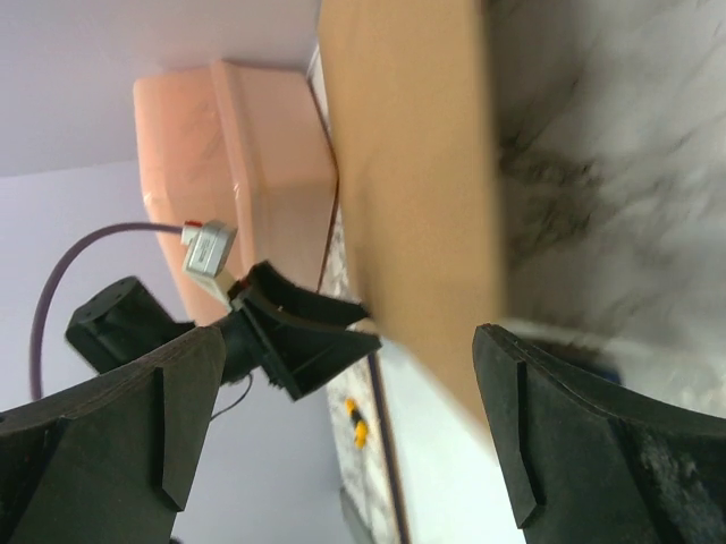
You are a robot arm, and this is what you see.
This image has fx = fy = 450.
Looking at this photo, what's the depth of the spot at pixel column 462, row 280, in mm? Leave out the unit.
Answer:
296
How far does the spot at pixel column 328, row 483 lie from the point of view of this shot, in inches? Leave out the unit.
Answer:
37.4
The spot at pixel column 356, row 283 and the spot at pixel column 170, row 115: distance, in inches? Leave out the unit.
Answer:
11.3
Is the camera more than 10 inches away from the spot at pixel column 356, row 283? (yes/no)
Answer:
yes
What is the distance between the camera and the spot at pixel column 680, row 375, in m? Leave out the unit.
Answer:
0.162
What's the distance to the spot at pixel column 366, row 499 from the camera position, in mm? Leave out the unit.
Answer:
715
